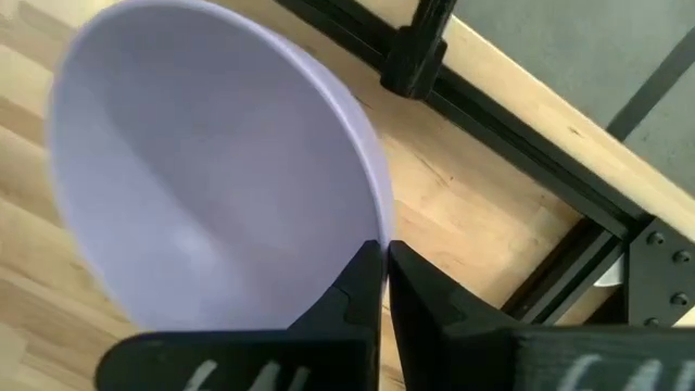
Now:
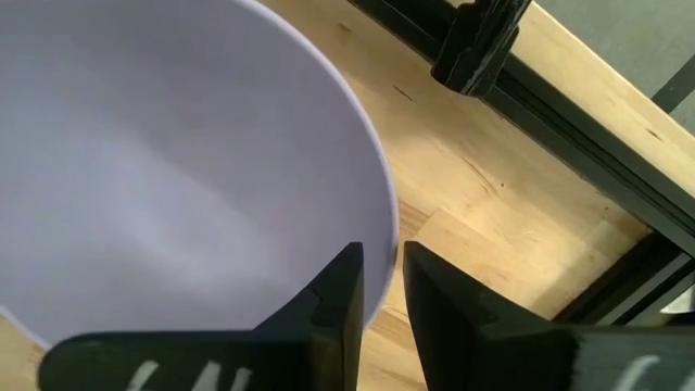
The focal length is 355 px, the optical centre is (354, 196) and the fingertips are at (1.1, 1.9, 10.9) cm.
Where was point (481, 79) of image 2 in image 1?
[419, 84]
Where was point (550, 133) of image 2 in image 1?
[485, 131]
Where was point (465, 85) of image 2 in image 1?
[406, 89]
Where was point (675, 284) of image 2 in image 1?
[602, 259]
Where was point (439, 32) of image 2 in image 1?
[383, 47]
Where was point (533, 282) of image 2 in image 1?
[488, 266]
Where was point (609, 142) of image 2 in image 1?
[534, 138]
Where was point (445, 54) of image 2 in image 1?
[389, 65]
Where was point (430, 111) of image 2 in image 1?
[384, 115]
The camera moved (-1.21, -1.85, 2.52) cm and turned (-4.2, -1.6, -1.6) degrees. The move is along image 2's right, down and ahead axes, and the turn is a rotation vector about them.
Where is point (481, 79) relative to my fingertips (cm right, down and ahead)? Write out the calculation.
Same point in image 1: (419, 84)
Lens distortion: small
Without the rotation = (419, 84) rotated by (4.2, 1.6, 1.6) degrees = (435, 56)
Parallax in x = 435 - 481 = -46 px
Pixels from centre = 435 - 354 = 81 px
Depth = (focal length × move right - pixels from centre × move ahead) / parallax = (355 × (-1.21) - 81 × 2.52) / (-46) = (-429.55 - 204.12) / (-46) = -633.67 / (-46) = 13.8 cm
Right of the camera = (x - centre x) × depth / focal length = (481 - 354) × 13.8 / 355 = 4.9 cm
Down from the camera = (y - centre y) × depth / focal length = (79 - 196) × 13.8 / 355 = -4.5 cm
Offset = (right, down, depth) - fingertips = (4.9, -4.5, 13.8) - (1.1, 1.9, 10.9) = (3.8, -6.4, 2.9) cm
If I closed now, would that point be between the fingertips? no
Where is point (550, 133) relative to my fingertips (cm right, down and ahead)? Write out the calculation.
Same point in image 1: (485, 131)
Lens distortion: small
Without the rotation = (485, 131) rotated by (4.2, 1.6, 1.6) degrees = (501, 107)
Parallax in x = 501 - 550 = -49 px
Pixels from centre = 501 - 354 = 147 px
Depth = (focal length × move right - pixels from centre × move ahead) / parallax = (355 × (-1.21) - 147 × 2.52) / (-49) = (-429.55 - 370.44) / (-49) = -799.99 / (-49) = 16.3 cm
Right of the camera = (x - centre x) × depth / focal length = (550 - 354) × 16.3 / 355 = 9.0 cm
Down from the camera = (y - centre y) × depth / focal length = (133 - 196) × 16.3 / 355 = -2.9 cm
Offset = (right, down, depth) - fingertips = (9.0, -2.9, 16.3) - (1.1, 1.9, 10.9) = (7.9, -4.8, 5.4) cm
If I closed now, would that point be between the fingertips? no
